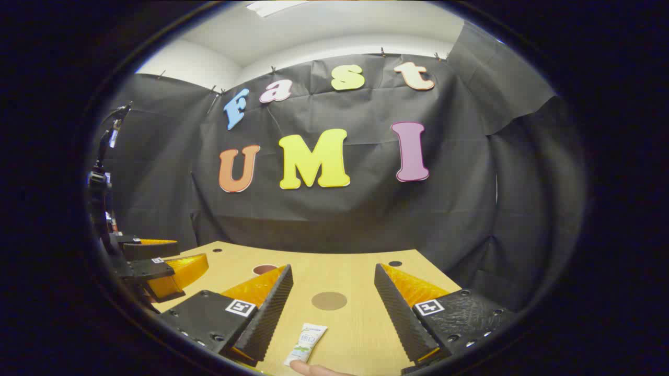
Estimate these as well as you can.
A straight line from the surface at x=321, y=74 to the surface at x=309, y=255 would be 122cm long.
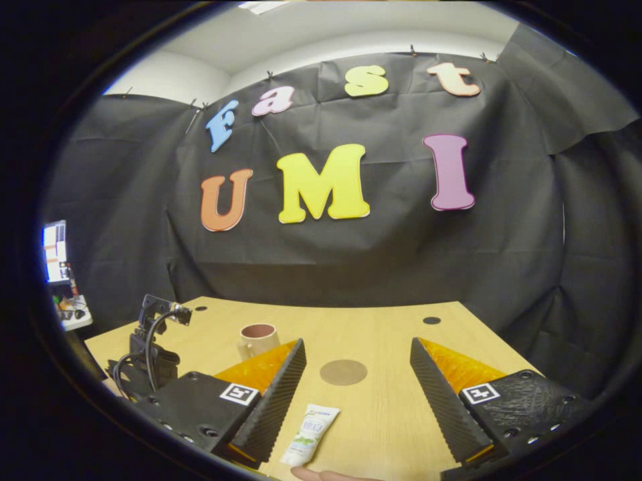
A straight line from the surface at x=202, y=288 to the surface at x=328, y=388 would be 96cm long.
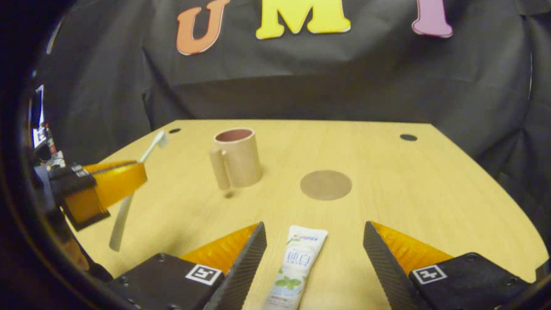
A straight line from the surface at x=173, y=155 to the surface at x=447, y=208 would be 70cm long.
